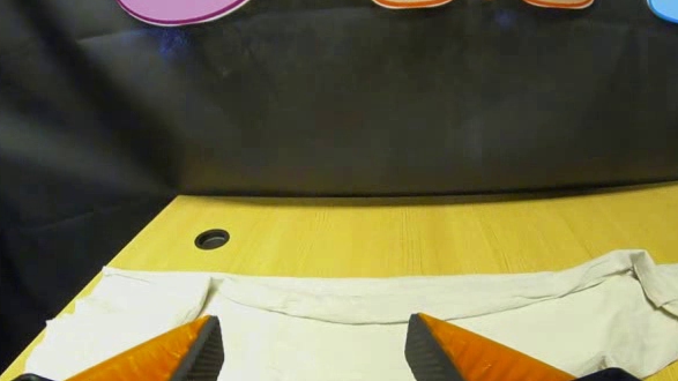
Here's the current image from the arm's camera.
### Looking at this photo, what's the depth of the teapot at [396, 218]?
There isn't a teapot in this view.

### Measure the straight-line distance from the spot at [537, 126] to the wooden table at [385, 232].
0.267 m

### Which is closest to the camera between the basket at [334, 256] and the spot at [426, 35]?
I'd need a view that shows the basket, and this one doesn't.

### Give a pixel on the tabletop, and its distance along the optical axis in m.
[213, 238], 0.505 m

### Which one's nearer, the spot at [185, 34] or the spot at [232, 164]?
The spot at [185, 34]

